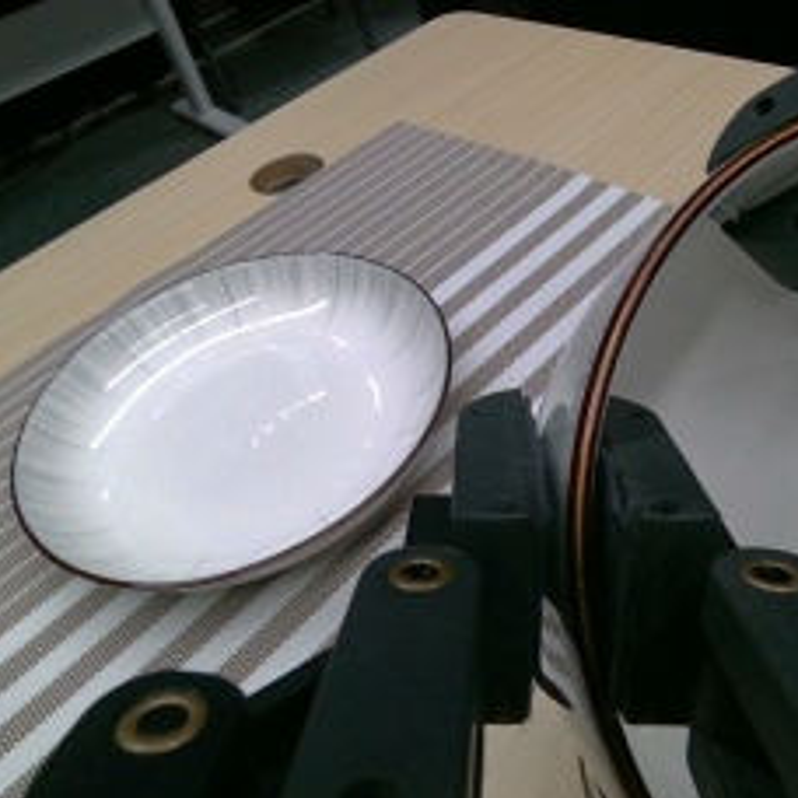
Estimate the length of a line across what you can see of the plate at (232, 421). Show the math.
True size ≈ 17.6 cm
Edge pixels: (19, 513), (446, 335)
Apparent size = √((446 - 19)² + (513 - 335)²) = 463 px
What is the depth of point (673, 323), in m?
0.116
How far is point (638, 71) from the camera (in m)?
0.511
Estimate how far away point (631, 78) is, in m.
0.505
